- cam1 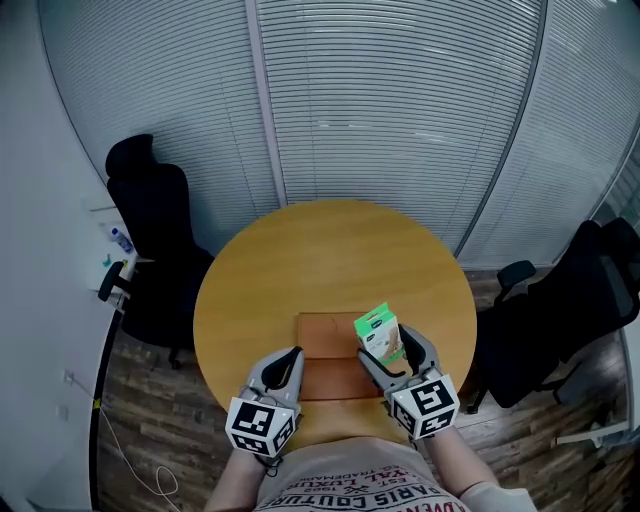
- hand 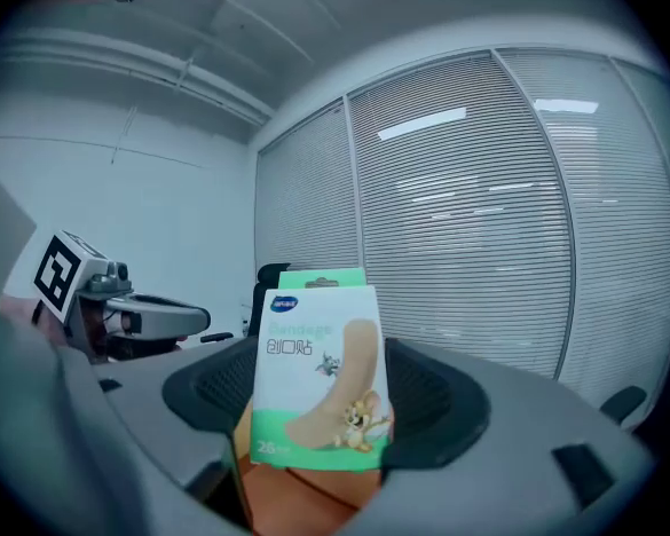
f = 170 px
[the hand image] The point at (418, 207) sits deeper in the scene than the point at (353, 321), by 72 centimeters.
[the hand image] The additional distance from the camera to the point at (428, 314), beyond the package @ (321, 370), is 73 centimeters.
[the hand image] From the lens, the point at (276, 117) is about 138 centimeters away.
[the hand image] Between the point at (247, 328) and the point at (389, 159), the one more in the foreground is the point at (389, 159).
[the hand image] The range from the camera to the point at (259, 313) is 124 centimeters.
